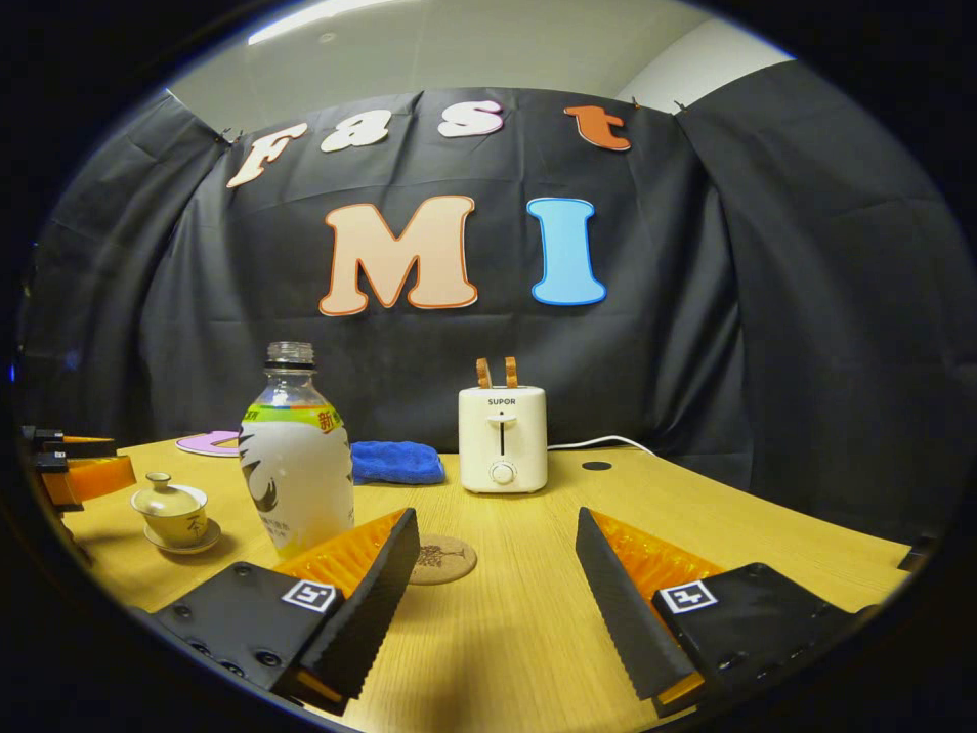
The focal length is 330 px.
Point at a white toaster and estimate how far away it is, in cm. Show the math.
Location: (500, 412)
Endpoints: (459, 439), (546, 439)
Apparent size = 546 − 459 = 87 px
Actual size ≈ 13.1 cm
Distance from the camera = focal length × actual size / apparent size = 330 × 13.1 / 87 = 49.7 cm
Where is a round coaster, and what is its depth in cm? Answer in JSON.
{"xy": [445, 560], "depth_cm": 26.5}
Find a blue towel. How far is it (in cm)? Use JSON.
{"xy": [405, 463], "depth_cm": 52.8}
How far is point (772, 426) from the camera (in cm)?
62.9
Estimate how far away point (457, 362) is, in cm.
75.1
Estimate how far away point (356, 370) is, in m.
0.741
